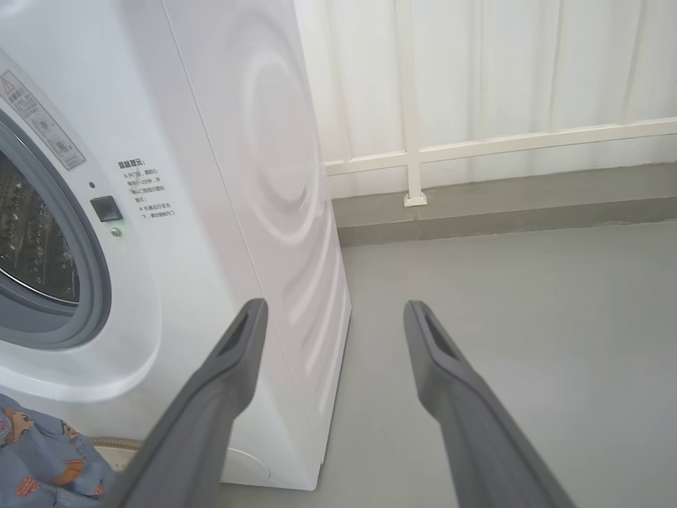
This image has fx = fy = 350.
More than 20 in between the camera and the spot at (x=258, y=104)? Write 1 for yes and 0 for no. 0
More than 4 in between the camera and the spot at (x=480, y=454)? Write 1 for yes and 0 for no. 0
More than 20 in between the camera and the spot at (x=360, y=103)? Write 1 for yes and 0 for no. 1
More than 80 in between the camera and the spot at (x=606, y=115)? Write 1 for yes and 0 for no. 0
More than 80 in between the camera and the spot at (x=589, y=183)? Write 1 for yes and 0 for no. 0
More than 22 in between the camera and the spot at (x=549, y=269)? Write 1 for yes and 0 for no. 1
